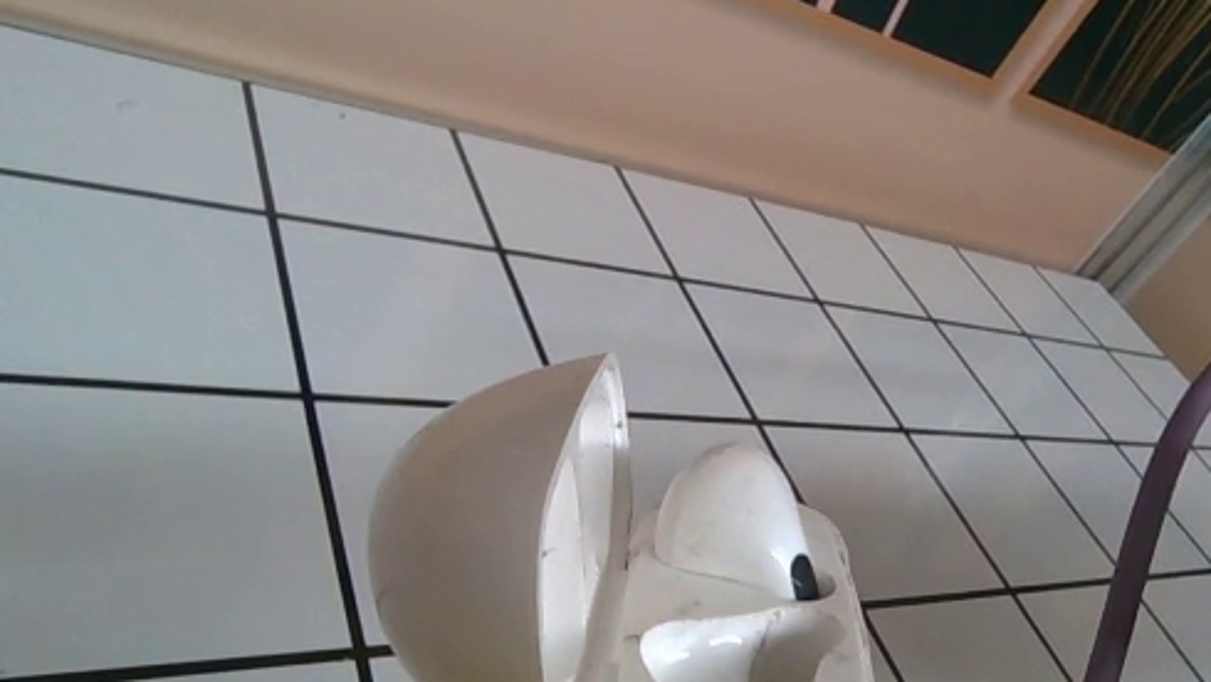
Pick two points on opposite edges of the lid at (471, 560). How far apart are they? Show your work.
Actual size ≈ 2.1 cm
Opposite edges: (371, 560), (624, 560)
Apparent size = 624 - 371 = 253 px
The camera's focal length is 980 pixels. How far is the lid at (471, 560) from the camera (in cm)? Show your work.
Depth = focal length * actual size / apparent size = 980 * 2.1 / 253 = 8.1 cm
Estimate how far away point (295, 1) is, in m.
0.47
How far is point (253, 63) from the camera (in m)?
0.48
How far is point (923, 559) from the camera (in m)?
0.44
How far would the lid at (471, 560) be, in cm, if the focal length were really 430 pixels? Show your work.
Depth = focal length * actual size / apparent size = 430 * 2.1 / 253 = 3.6 cm
